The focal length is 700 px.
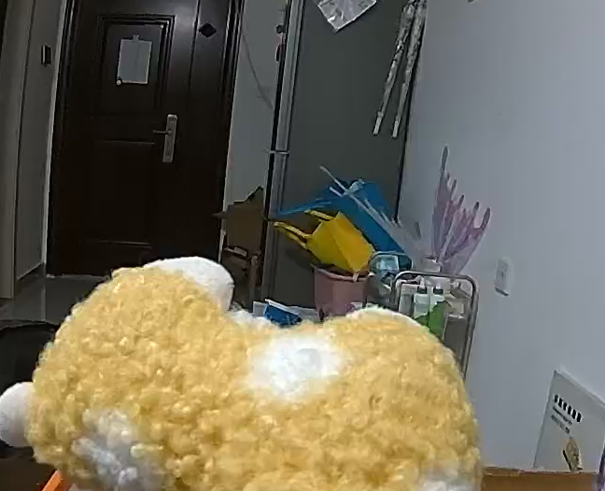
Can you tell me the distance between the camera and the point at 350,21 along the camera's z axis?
2.866 metres

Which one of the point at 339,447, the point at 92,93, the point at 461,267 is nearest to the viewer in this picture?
the point at 339,447

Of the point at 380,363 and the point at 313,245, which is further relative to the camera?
the point at 313,245

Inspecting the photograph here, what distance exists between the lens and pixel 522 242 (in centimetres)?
172.4

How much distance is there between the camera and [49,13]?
409.1 cm

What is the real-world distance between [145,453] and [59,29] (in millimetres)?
4753

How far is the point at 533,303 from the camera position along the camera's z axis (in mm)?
1612

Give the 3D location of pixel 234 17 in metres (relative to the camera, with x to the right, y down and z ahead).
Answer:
(-0.452, -1.545, 4.521)

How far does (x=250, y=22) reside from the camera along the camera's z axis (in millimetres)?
4519

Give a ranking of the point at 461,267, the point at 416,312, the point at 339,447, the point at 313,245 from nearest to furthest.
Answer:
the point at 339,447, the point at 416,312, the point at 461,267, the point at 313,245

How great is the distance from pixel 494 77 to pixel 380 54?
968 mm

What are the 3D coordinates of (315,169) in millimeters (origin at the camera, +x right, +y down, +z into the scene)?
(52, -323, 2944)

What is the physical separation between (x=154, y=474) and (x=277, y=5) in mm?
4699

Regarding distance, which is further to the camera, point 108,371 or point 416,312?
point 416,312

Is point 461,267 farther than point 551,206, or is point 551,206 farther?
point 461,267

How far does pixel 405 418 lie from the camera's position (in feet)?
0.401

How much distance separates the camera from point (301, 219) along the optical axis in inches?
109.95

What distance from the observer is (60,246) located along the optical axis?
4.614 metres

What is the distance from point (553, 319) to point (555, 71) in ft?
2.013

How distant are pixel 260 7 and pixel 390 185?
2.125 metres

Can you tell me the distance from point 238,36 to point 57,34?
1210 millimetres

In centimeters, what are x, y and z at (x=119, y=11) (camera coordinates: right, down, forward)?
(-121.6, -160.0, 441.4)

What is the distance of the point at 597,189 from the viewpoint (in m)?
1.374
